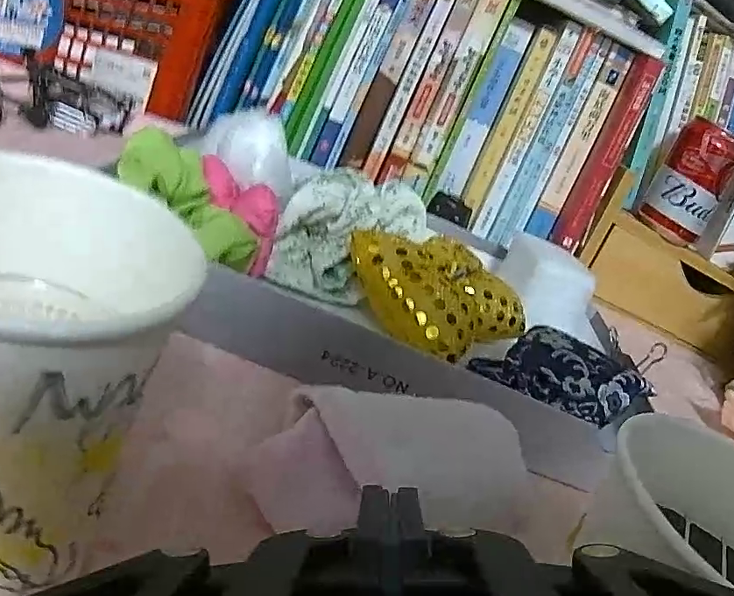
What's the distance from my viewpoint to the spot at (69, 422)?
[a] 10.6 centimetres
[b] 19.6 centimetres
a
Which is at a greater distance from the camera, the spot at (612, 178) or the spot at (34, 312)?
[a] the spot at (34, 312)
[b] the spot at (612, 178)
b
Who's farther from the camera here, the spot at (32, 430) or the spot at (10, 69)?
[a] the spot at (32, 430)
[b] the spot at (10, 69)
b
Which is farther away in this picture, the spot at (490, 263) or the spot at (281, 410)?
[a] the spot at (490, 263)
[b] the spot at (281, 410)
a
